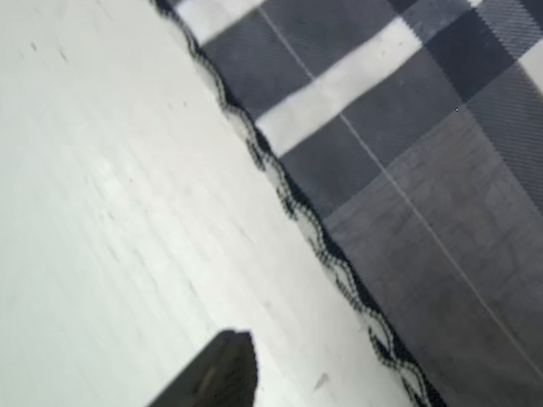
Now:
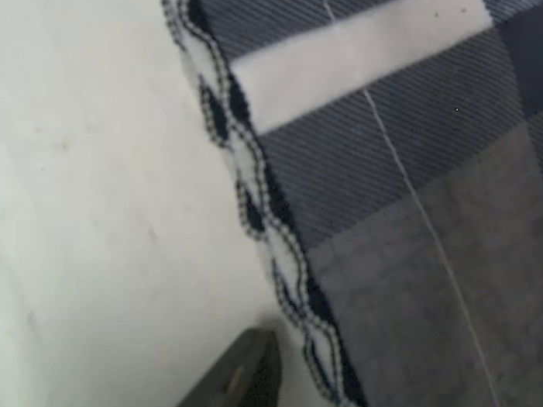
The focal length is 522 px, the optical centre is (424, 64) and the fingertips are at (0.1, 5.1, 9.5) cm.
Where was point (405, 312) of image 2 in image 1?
[394, 246]
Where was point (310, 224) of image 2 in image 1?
[320, 203]
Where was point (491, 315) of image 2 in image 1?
[462, 242]
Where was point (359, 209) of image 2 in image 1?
[352, 188]
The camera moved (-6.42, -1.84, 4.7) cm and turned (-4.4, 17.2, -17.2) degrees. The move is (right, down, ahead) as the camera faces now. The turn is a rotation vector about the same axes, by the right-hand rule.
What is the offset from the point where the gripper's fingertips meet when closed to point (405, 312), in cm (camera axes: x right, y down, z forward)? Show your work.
Match in image 1: (394, 246)
Lens distortion: small
With the camera's turn undone = (394, 246) rotated by (4.4, -17.2, 17.2) degrees = (183, 173)
Shift in x = 183 - 405 = -222 px
Pixels from centre = 183 - 424 = -241 px
Depth = (focal length × move right - pixels from centre × move ahead) / shift = (522 × (-6.42) - (-241) × 4.7) / (-222) = (-3351.24 - (-1132.7)) / (-222) = -2218.54 / (-222) = 10.0 cm
Right of the camera ≈ -0.4 cm
Down from the camera ≈ 4.4 cm
Offset = (right, down, depth) - fingertips = (-0.4, 4.4, 10.0) - (0.1, 5.1, 9.5) = (-0.5, -0.7, 0.5) cm
Would closing now pinch that exact spot? maybe
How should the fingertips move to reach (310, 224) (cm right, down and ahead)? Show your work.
Match in image 1: (320, 203)
Lens distortion: small
With the camera's turn undone = (320, 203) rotated by (4.4, -17.2, 17.2) degrees = (110, 110)
Shift in x = 110 - 310 = -200 px
Pixels from centre = 110 - 424 = -314 px
Depth = (focal length × move right - pixels from centre × move ahead) / shift = (522 × (-6.42) - (-314) × 4.7) / (-200) = (-3351.24 - (-1475.8)) / (-200) = -1875.44 / (-200) = 9.4 cm
Right of the camera ≈ -2.0 cm
Down from the camera ≈ 2.7 cm
Offset = (right, down, depth) - fingertips = (-2.0, 2.7, 9.4) - (0.1, 5.1, 9.5) = (-2.1, -2.4, -0.1) cm
Would closing now pinch that exact spot? no
